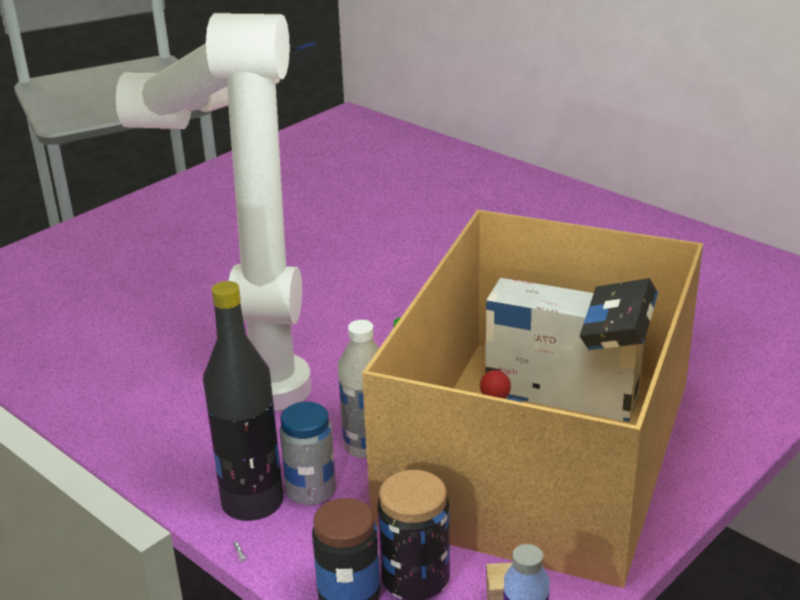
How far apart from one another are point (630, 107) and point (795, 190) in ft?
1.039

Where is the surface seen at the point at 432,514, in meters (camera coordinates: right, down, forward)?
(0.034, 0.222, 1.205)

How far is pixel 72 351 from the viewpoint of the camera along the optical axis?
170.0 centimetres

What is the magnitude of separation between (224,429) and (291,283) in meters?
0.247

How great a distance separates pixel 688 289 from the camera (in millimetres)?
1386

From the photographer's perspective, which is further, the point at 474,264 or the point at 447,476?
the point at 474,264

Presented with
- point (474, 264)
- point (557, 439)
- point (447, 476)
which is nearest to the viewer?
point (557, 439)

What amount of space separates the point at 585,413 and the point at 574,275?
0.185m

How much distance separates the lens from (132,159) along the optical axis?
12.259ft

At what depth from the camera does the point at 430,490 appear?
1.224 m

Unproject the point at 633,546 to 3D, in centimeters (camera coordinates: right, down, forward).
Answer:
(25.9, 27.4, 129.0)

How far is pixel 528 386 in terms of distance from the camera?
5.067 feet

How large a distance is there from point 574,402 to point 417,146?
885mm

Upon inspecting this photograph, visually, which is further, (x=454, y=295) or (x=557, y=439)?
(x=454, y=295)

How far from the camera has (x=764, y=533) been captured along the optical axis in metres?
2.167

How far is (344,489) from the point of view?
4.671ft

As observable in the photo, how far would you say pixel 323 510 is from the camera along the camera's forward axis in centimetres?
122.4
